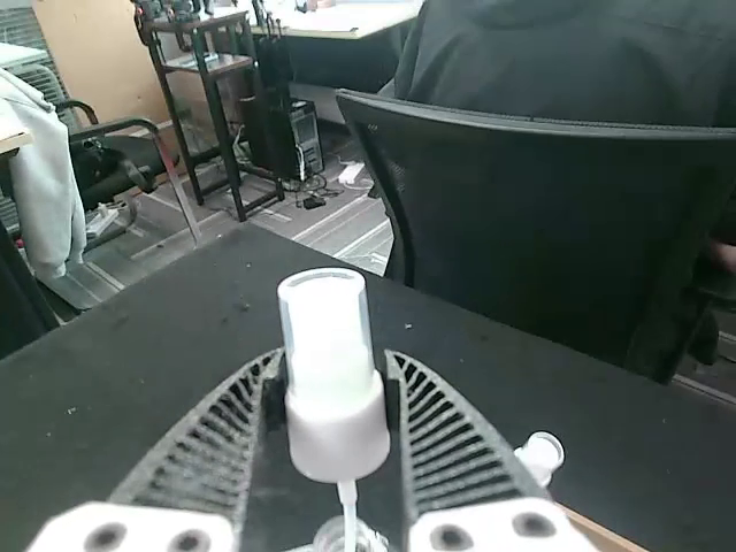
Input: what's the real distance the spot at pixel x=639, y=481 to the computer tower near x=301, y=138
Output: 199.3 cm or so.
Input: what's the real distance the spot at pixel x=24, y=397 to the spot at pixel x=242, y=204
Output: 161.4 cm or so.
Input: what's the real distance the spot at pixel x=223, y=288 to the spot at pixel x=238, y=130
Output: 178.9 cm or so.
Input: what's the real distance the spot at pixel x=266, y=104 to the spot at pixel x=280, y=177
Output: 30.2 cm or so.
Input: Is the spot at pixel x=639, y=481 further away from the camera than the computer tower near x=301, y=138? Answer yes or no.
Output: no
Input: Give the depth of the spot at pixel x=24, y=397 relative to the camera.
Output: 49.0 cm from the camera.
